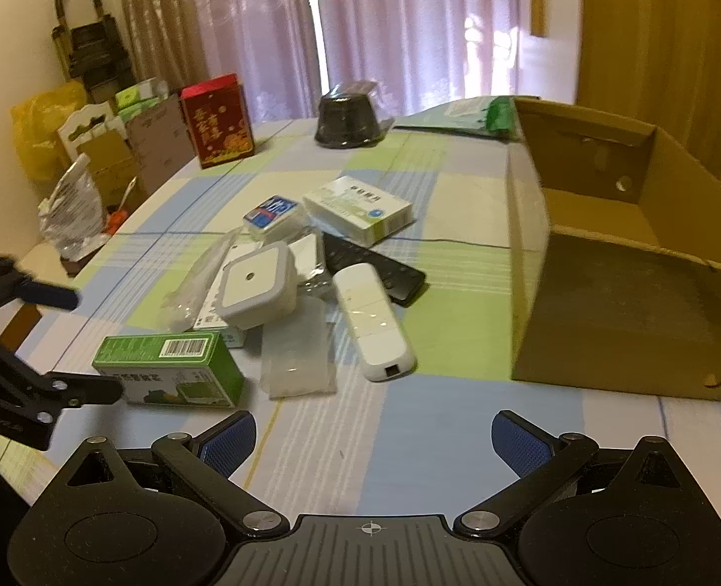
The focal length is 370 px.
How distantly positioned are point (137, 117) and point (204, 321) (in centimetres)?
116.9

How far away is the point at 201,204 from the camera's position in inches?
20.79

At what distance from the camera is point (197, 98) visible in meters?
0.542

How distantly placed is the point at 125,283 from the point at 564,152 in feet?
1.926

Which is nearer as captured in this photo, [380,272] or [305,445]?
[305,445]

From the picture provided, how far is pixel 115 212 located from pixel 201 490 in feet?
4.387

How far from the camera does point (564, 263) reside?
0.582ft

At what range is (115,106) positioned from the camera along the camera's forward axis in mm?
1227

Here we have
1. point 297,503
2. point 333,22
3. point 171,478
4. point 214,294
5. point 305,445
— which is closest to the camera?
point 171,478

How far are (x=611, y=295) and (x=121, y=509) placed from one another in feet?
0.755

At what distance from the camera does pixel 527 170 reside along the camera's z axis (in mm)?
247

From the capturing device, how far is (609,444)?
0.199 meters

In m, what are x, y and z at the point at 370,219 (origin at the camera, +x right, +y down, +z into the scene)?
(0.011, -0.078, 0.390)

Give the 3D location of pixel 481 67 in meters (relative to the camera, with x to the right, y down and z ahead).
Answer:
(0.474, -0.919, 1.247)

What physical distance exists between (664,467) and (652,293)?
150 mm

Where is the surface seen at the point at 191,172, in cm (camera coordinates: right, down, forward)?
(-32.2, -23.6, 63.8)

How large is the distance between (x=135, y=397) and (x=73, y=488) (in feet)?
0.819

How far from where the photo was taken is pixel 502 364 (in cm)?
26.4

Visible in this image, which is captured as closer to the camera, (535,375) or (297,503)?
(297,503)

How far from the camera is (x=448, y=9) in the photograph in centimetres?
112.4

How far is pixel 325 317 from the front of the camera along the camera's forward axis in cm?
29.3

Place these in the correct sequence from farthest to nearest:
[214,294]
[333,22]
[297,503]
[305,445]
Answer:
[333,22] > [214,294] > [305,445] > [297,503]
